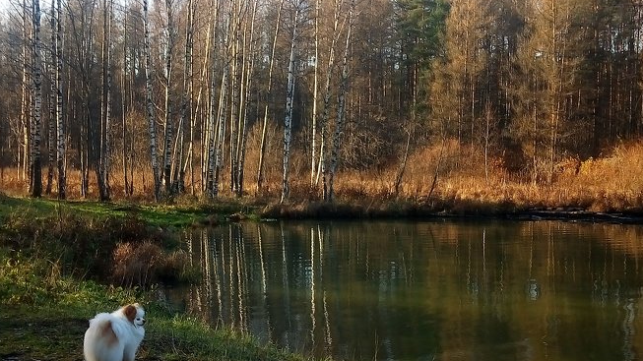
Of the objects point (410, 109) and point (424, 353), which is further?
point (410, 109)

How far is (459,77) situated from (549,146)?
7.25m

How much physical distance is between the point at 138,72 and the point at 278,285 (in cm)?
2858

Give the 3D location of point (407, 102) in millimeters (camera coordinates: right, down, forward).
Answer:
(6368, -5754, 50146)

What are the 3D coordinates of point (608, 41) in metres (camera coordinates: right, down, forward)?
(18.80, -9.07, 44.53)

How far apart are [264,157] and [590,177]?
17961mm

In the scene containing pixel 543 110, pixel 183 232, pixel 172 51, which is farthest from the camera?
pixel 543 110

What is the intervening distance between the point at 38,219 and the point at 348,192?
2071cm

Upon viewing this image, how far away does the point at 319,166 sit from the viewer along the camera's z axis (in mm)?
35390

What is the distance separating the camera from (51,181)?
2834 centimetres

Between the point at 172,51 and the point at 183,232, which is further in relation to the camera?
the point at 172,51

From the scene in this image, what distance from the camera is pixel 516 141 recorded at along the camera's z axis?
44002 millimetres

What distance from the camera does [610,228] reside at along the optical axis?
28.3 m

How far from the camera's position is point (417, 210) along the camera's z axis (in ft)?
105

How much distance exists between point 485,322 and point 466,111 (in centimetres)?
3345

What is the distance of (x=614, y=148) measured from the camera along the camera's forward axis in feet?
135

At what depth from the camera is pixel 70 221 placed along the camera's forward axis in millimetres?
14017

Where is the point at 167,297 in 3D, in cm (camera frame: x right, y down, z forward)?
(-304, 232, 1311)

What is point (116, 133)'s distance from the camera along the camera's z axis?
38.9 meters

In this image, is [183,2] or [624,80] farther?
[624,80]

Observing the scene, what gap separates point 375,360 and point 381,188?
2403cm

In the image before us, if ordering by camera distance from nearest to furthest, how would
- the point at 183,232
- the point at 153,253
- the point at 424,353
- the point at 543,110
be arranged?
1. the point at 424,353
2. the point at 153,253
3. the point at 183,232
4. the point at 543,110

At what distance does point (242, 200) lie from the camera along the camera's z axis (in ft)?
97.9
